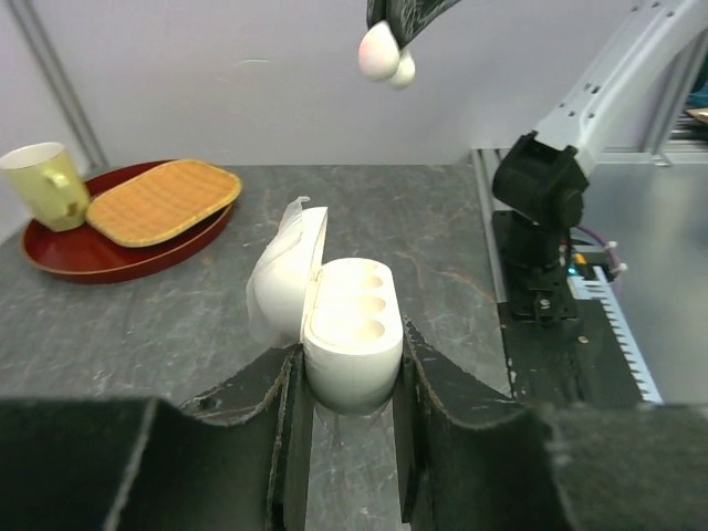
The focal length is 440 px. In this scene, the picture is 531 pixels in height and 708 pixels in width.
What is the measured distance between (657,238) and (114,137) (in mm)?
920

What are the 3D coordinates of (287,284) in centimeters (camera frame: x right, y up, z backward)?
(-1.8, -0.4, -10.6)

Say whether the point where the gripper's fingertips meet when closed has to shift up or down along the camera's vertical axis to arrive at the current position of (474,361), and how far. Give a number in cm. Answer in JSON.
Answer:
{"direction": "down", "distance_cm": 7.4}

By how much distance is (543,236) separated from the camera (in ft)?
1.547

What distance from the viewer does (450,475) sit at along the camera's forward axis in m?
0.054

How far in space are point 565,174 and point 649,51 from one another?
5.23 inches

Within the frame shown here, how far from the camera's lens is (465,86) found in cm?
70.0

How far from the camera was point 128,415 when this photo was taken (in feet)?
0.111

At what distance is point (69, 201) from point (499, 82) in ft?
2.213

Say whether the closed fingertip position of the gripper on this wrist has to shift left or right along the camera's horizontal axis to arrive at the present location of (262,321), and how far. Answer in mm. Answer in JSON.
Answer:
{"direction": "left", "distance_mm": 22}

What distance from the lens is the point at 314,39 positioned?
0.675 meters

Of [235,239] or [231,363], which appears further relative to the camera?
[235,239]

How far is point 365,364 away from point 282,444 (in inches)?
1.04

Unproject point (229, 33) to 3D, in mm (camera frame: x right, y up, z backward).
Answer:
(-208, 371, -683)

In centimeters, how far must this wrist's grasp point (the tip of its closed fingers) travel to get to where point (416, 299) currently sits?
35.6

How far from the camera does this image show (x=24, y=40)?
701mm

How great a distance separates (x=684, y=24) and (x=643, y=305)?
0.274 metres

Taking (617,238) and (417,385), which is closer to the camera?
(417,385)

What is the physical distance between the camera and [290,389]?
0.087 m

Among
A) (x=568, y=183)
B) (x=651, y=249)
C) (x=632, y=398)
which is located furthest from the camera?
(x=651, y=249)

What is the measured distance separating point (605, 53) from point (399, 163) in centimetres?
40.8

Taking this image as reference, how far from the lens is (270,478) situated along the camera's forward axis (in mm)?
67

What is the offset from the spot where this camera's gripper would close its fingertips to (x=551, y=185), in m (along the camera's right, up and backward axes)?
(0.184, 0.097, -0.264)

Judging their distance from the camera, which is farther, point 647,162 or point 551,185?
point 647,162

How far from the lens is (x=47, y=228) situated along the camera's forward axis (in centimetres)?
63.6

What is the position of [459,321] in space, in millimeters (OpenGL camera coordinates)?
(107, -59, -469)

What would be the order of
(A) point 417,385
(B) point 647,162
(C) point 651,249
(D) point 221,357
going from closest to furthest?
(A) point 417,385, (D) point 221,357, (C) point 651,249, (B) point 647,162
